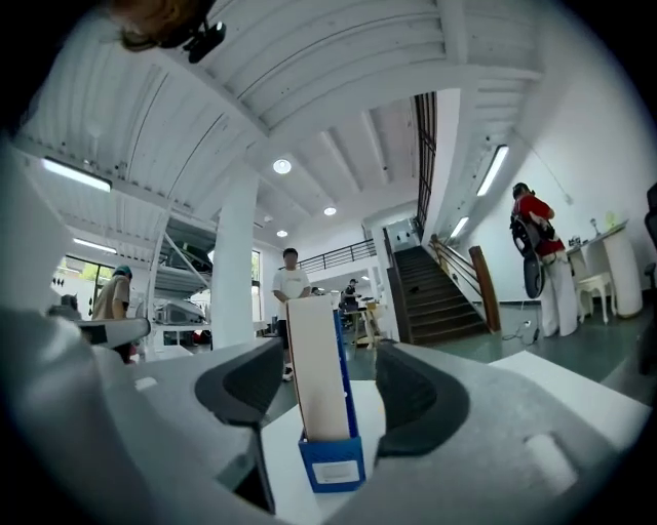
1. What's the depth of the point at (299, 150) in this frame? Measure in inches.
196.5 in.
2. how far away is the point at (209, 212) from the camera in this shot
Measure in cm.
It's about 199.3 cm away.
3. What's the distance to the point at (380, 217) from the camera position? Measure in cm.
760.7 cm.
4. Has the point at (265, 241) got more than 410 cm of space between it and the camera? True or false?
true
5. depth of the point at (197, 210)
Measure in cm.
About 192.8 cm from the camera.
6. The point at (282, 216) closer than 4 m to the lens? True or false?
false
